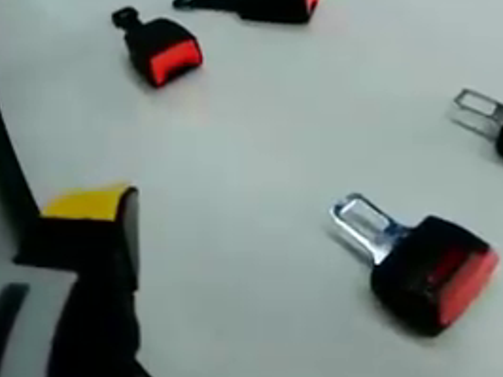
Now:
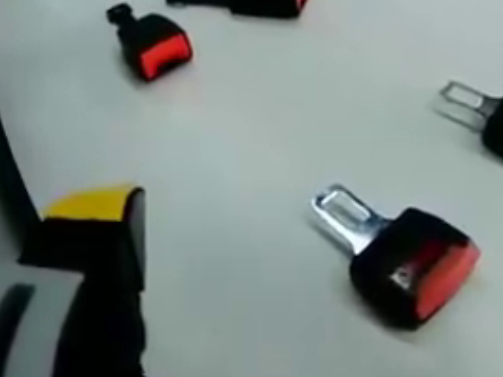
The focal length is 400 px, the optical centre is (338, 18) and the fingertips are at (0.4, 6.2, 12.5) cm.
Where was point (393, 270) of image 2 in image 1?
[417, 280]
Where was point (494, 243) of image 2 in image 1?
out of view
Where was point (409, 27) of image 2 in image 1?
[418, 33]
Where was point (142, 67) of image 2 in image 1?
[151, 72]
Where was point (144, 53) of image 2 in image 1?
[153, 59]
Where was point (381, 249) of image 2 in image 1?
[402, 257]
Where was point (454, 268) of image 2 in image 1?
[474, 275]
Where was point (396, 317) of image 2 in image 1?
[417, 324]
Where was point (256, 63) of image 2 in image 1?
[266, 69]
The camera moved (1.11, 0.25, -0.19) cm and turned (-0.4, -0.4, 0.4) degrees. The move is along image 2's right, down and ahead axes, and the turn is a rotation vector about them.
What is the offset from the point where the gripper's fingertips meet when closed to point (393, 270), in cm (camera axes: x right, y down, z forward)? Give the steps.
Same point in image 1: (417, 280)
Lens distortion: too large to triangulate
Depth ≈ 14.4 cm
Right of the camera ≈ 2.3 cm
Down from the camera ≈ 10.7 cm
From the fingertips = (right, down, depth) - fingertips = (2.3, 10.7, 14.4) - (0.4, 6.2, 12.5) = (1.9, 4.5, 1.9) cm
Between the fingers? no
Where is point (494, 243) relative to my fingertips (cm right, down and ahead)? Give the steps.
Same point in image 1: out of view, so can't triangulate
Depth ≈ 17.7 cm
Right of the camera ≈ 8.3 cm
Down from the camera ≈ 12.0 cm
From the fingertips = (right, down, depth) - fingertips = (8.3, 12.0, 17.7) - (0.4, 6.2, 12.5) = (7.9, 5.8, 5.2) cm
Between the fingers? no
